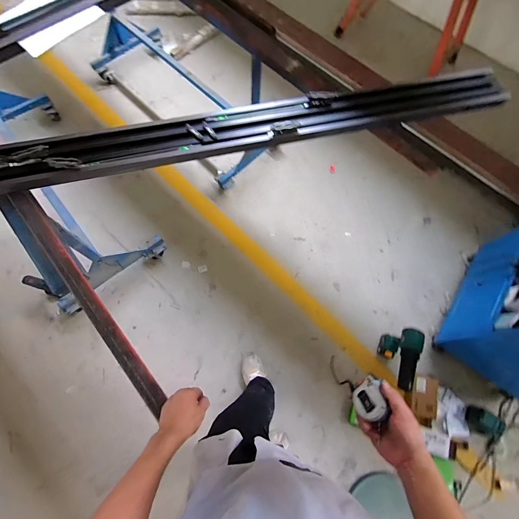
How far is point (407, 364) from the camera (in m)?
1.284
